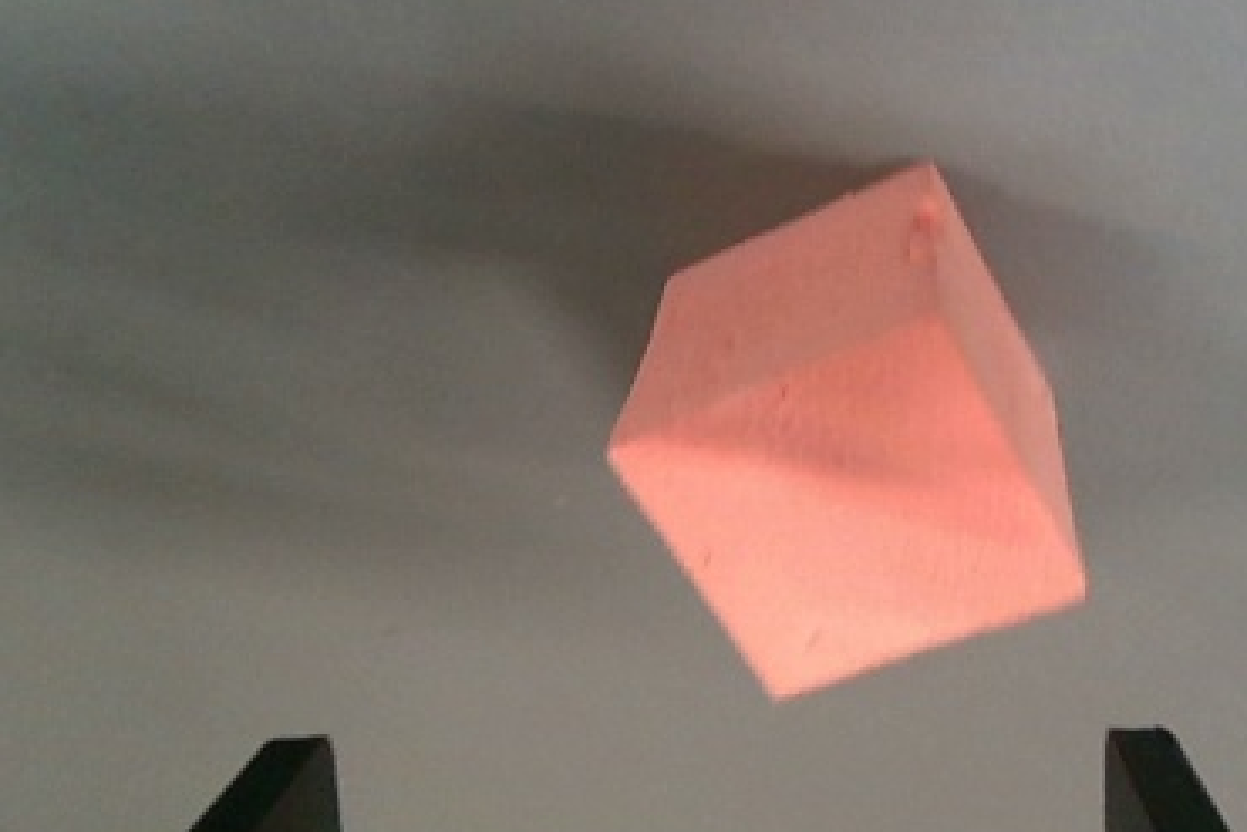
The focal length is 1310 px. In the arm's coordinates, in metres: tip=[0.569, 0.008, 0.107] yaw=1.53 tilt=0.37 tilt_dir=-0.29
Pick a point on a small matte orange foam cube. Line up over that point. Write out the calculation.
Small matte orange foam cube: pixel (837, 436)
Going straight down, the gripper lands at: (770, 496)
Offset right in the image ≈ 0.011 m
Offset up in the image ≈ 0.011 m
Image right, in the arm's axes = (cos(yaw), sin(yaw)) = (cos(1.53), sin(1.53)) = (0.041, 0.999)
Image up, in the arm's axes = (-sin(yaw), cos(yaw)) = (-0.999, 0.041)
Move = offset right × image right + offset up × image up = 0.011 × (0.041, 0.999) + 0.011 × (-0.999, 0.041) = (-0.011, 0.011) m
Target = tip + move = (0.569, 0.008) + (-0.011, 0.011) = (0.558, 0.019) m
Distance to move = √((-0.011)² + 0.011²) = 0.016 m
Lined up already (within 0.02 m)? 0.016 < 0.02, so yes
